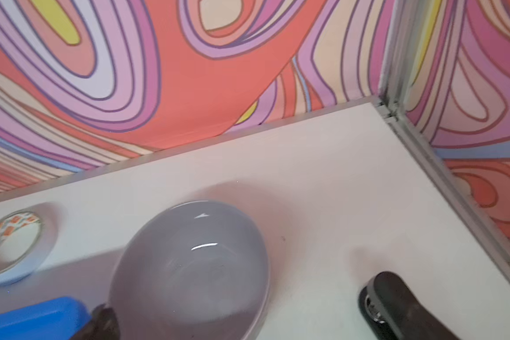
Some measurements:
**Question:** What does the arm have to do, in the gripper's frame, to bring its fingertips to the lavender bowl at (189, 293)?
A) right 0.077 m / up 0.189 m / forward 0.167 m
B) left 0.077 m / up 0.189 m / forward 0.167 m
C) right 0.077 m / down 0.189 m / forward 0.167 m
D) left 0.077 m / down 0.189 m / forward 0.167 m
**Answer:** D)

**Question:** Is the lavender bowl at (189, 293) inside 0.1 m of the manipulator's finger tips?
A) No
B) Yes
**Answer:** A)

